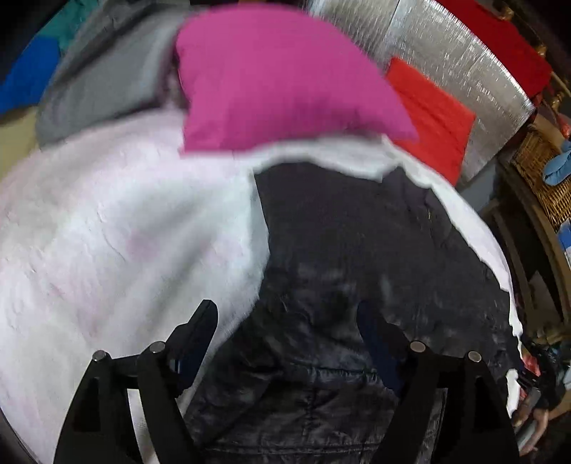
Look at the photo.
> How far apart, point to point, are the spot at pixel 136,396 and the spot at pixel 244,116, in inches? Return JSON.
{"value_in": 10.9}
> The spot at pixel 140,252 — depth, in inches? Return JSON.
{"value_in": 5.9}
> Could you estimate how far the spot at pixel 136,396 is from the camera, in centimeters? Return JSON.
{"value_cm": 9.4}
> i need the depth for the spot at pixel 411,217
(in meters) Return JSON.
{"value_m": 0.285}
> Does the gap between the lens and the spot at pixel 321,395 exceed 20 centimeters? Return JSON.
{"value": false}
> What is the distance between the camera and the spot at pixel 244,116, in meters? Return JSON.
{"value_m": 0.211}
